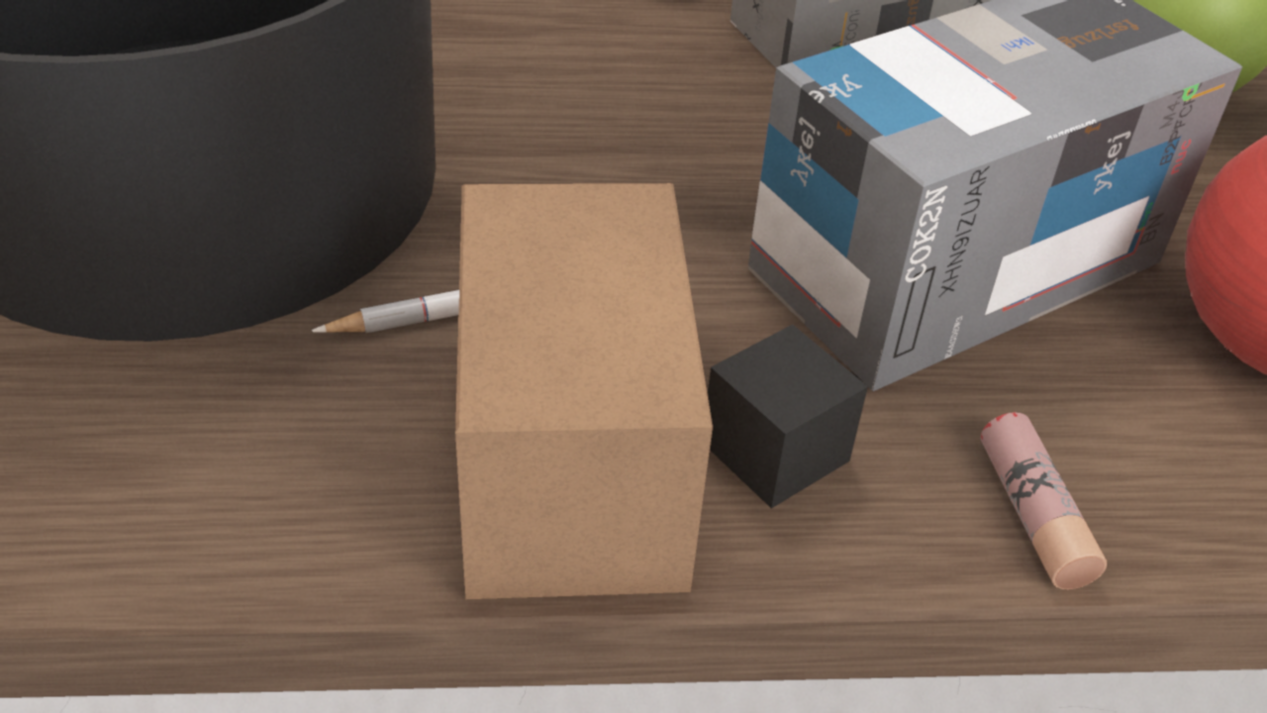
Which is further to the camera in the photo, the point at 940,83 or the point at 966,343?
the point at 966,343

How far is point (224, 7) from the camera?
496 mm

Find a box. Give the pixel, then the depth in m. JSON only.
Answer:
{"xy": [577, 392], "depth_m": 0.298}

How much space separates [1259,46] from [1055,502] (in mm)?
225

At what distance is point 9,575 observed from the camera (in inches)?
13.00

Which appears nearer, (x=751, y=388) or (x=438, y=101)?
(x=751, y=388)

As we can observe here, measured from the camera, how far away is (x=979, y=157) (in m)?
0.349

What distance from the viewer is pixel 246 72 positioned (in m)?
0.342

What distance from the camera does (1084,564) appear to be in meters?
0.336

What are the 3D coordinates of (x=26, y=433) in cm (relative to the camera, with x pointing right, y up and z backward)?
(-16.5, -2.1, -36.4)

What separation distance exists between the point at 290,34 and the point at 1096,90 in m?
0.220

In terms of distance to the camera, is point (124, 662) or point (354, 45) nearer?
point (124, 662)

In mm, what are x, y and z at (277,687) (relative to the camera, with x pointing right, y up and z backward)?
(-91, -84, -341)

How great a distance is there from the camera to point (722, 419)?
0.360 metres

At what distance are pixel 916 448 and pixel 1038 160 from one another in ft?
0.280

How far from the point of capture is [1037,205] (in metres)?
0.376

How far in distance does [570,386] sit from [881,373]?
12.2 cm

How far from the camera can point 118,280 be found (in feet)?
1.229
